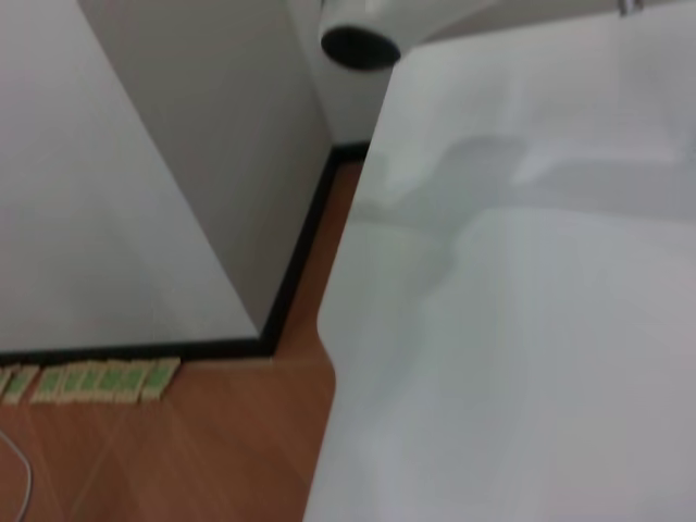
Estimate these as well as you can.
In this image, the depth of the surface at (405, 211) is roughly 0.47 m.
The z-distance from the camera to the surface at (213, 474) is 1.28 m.
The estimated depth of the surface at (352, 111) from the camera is 1.90 m.
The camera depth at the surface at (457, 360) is 0.36 m.
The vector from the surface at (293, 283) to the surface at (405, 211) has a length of 1.18 m.
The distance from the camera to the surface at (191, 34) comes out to 1.30 m.
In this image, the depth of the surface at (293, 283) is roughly 1.63 m.
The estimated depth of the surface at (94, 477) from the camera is 1.37 m.
